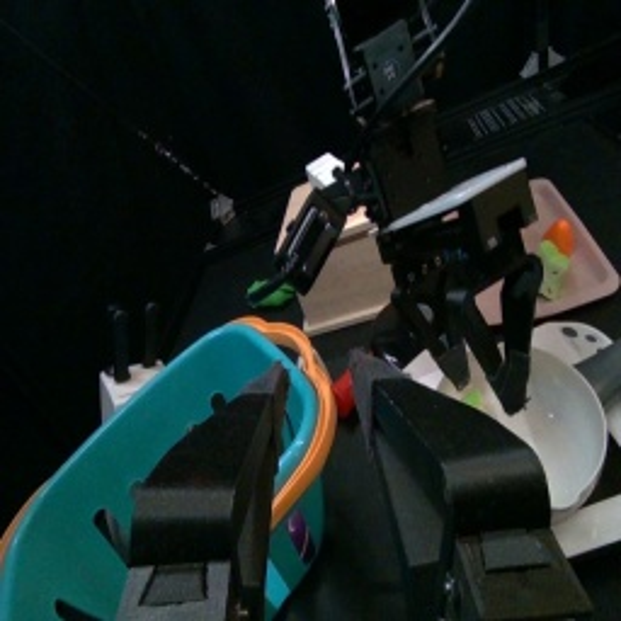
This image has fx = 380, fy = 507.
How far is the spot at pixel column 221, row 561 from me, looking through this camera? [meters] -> 0.069m
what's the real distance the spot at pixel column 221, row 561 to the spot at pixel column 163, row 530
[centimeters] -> 1.1cm
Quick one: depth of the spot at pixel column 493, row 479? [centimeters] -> 7.2cm
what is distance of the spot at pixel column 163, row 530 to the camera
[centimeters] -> 6.9cm
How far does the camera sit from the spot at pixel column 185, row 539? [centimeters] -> 6.9cm
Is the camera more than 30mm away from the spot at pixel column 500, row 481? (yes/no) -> yes
